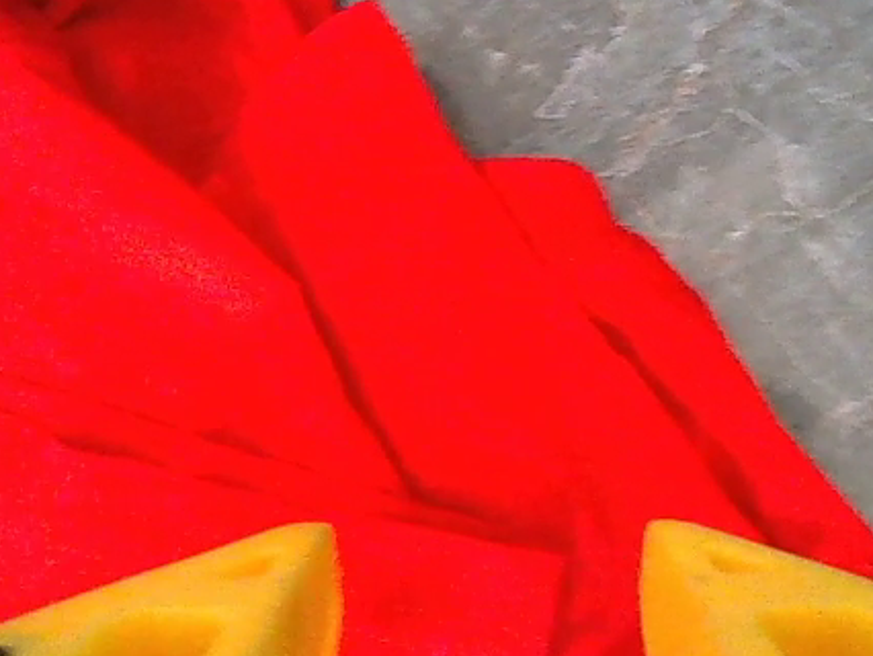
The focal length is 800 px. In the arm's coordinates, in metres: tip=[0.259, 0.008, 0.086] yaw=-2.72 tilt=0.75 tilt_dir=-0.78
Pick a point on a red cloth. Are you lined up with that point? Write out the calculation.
Red cloth: at (181, 285)
Spot straight below the gripper: (597, 515)
Error right in the picture ≈ -0.089 m
Error up in the picture ≈ 0.048 m
Picture right, in the arm's axes = (cos(yaw), sin(yaw)) = (cos(-2.72), sin(-2.72)) = (-0.912, -0.409)
Picture up, in the arm's axes = (-sin(yaw), cos(yaw)) = (0.409, -0.912)
Move = error right × picture right + error up × picture up = -0.089 × (-0.912, -0.409) + 0.048 × (0.409, -0.912) = (0.101, -0.007) m
Target = tip + move = (0.259, 0.008) + (0.101, -0.007) = (0.360, 0.001) m
Distance to move = √(0.101² + (-0.007)²) = 0.101 m
Lined up (within 0.02 m)? 0.101 ≥ 0.02, so no
